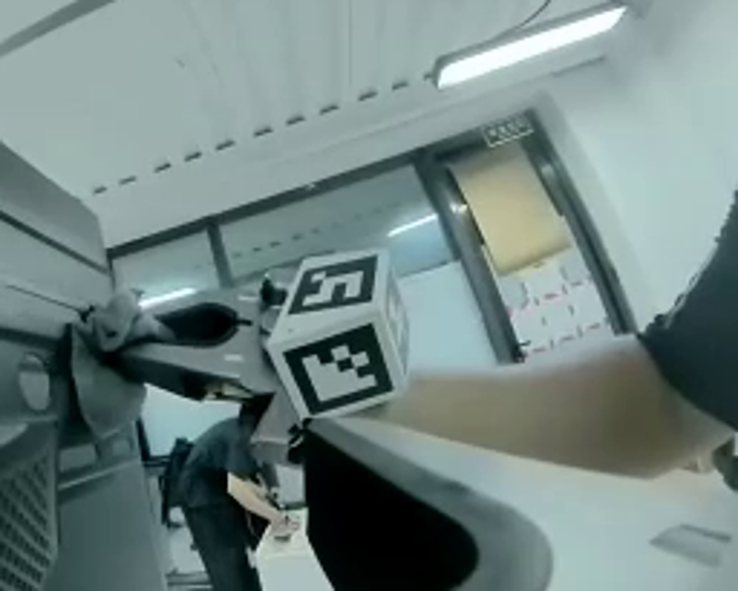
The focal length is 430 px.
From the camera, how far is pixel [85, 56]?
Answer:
57.4 in
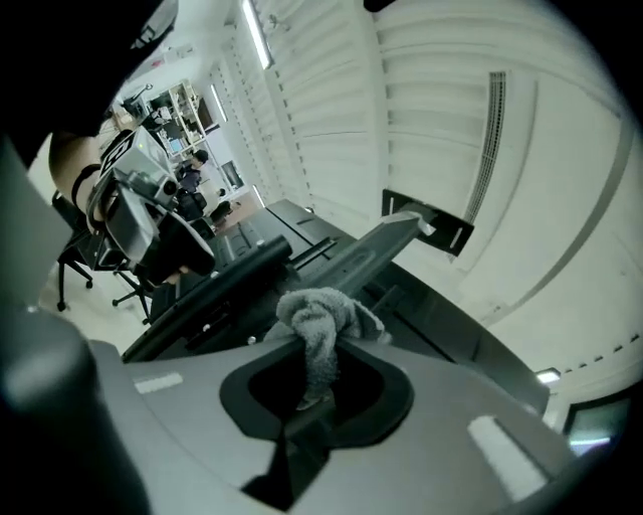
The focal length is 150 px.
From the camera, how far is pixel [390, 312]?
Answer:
9.5 in
